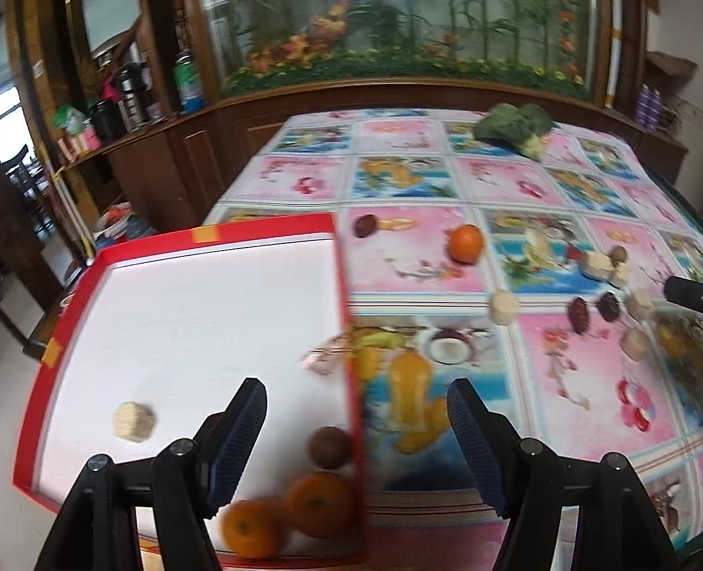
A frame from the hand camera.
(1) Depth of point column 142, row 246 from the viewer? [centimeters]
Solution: Roughly 27.9 centimeters.
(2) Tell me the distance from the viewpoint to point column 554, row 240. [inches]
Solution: Around 11.2 inches.
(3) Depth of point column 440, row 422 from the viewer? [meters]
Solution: The depth is 0.173 meters.
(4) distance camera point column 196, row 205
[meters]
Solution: Close to 1.422 meters.
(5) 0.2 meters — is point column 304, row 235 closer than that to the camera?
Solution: no
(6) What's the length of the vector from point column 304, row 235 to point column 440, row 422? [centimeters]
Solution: approx 19.9 centimeters
